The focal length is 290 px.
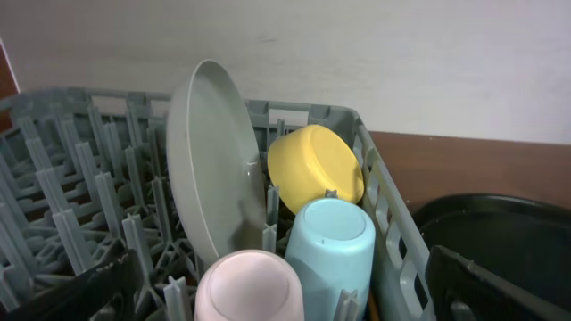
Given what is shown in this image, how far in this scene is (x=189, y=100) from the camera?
186mm

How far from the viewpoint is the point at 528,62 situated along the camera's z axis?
1.841 feet

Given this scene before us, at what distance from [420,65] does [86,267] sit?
60.9 centimetres

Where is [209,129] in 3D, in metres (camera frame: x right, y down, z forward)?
(-0.073, -0.030, 0.276)

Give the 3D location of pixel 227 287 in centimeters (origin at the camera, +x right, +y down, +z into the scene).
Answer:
(-3.2, 6.9, 15.7)

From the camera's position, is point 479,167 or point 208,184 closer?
point 208,184

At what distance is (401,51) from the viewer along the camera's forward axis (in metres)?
0.554

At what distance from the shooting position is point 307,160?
283 millimetres

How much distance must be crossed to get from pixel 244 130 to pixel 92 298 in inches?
10.71

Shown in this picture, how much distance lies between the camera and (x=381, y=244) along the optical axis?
26.3 cm

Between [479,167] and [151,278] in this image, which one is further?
[479,167]

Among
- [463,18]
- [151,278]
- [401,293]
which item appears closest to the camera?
[401,293]

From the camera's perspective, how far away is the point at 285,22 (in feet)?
1.749

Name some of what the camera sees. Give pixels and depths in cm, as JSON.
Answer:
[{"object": "blue cup", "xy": [330, 245], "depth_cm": 18.8}, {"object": "pink cup", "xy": [250, 285], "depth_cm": 15.9}]

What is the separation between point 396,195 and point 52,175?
0.319m

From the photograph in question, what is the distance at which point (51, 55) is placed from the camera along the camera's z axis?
0.571m

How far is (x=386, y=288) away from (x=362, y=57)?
450 millimetres

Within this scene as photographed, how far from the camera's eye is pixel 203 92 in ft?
0.866
